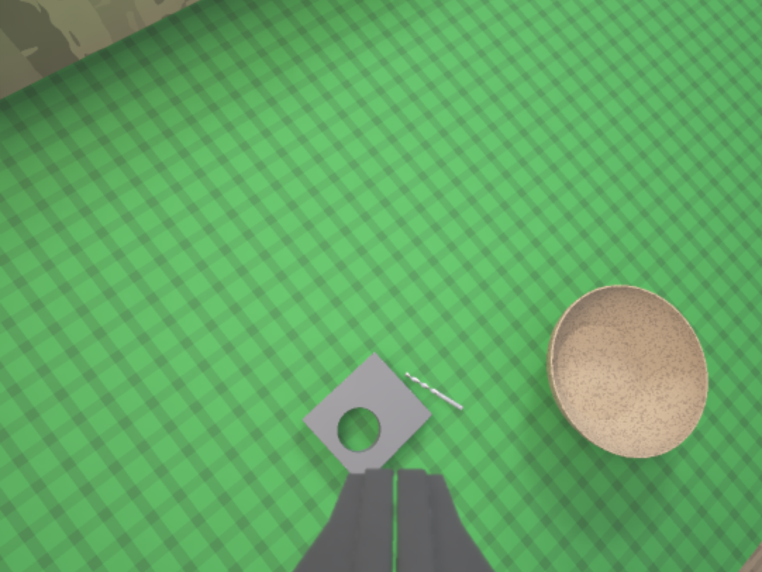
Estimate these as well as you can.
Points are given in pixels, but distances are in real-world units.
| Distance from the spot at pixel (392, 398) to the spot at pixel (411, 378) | 3.1 centimeters |
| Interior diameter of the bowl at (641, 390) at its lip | 15.3 centimeters |
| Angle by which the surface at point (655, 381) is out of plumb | 45° |
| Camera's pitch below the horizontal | 74° |
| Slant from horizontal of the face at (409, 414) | 0° |
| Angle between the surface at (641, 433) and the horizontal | 53° |
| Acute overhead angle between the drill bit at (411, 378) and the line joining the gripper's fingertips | 30° |
